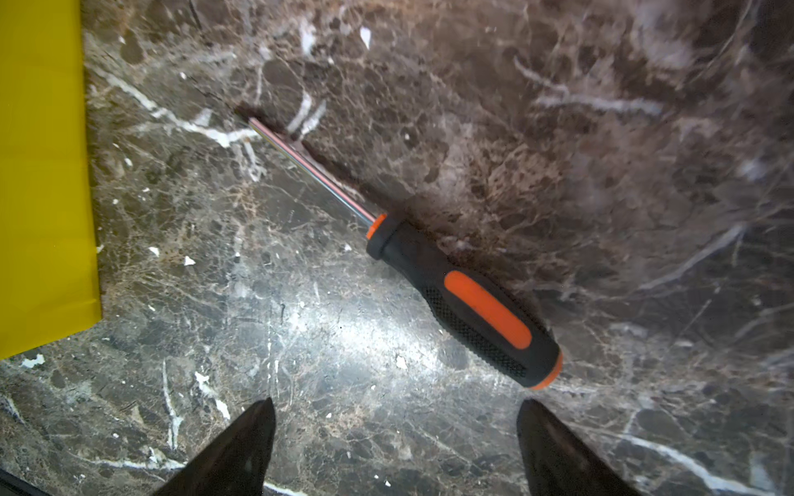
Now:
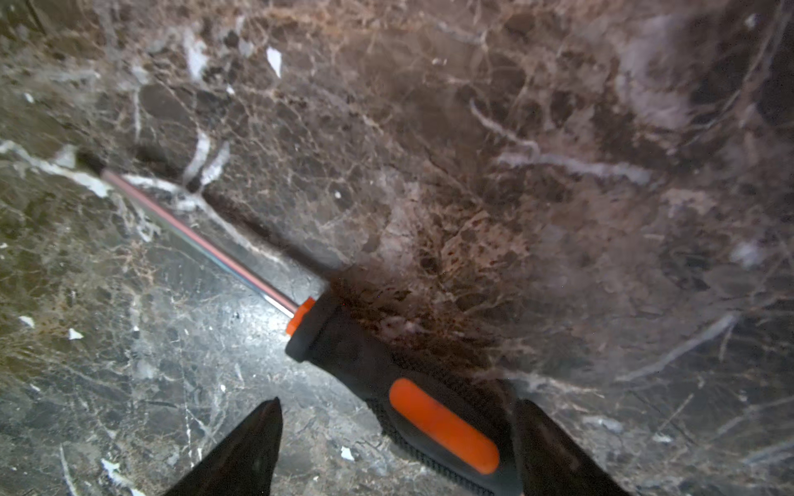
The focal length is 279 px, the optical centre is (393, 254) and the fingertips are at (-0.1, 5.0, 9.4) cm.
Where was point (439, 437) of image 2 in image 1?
[484, 314]
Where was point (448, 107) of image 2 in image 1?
[497, 63]
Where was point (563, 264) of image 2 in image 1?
[591, 185]
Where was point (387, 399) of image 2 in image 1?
[442, 284]
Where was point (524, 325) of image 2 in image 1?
[558, 240]
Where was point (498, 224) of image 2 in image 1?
[536, 154]
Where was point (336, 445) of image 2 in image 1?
[393, 354]
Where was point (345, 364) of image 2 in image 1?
[411, 258]
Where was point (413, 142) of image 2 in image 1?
[469, 92]
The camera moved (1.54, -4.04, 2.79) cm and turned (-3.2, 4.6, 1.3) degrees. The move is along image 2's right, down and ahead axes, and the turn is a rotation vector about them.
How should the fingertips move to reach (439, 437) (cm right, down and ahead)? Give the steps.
In image 1: (484, 314)
Lens distortion: small
With the camera's turn undone = (484, 314) rotated by (3.2, -4.6, -1.3) degrees = (460, 295)
Disparity in y = 295 − 437 = -142 px
Pixels from centre = 295 − 254 = 41 px
Depth = (focal length × move down − pixels from centre × move ahead) / disparity = (279 × (-4.04) − 41 × 2.79) / (-142) = (-1127.16 − 114.39) / (-142) = -1241.55 / (-142) = 8.7 cm
Right of the camera ≈ 1.4 cm
Down from the camera ≈ 5.3 cm
Offset = (right, down, depth) − fingertips = (1.4, 5.3, 8.7) − (-0.1, 5.0, 9.4) = (1.5, 0.3, -0.7) cm
Would the fingertips close on that exact spot? yes
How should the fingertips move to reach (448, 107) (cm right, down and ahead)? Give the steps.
In image 1: (497, 63)
Lens distortion: small, but non-square pixels can throw off triangulation
Depth ≈ 9.2 cm
Right of the camera ≈ 1.8 cm
Down from the camera ≈ -4.6 cm
Offset = (right, down, depth) − fingertips = (1.8, -4.6, 9.2) − (-0.1, 5.0, 9.4) = (1.9, -9.6, -0.2) cm
Would the fingertips close on that exact spot? no
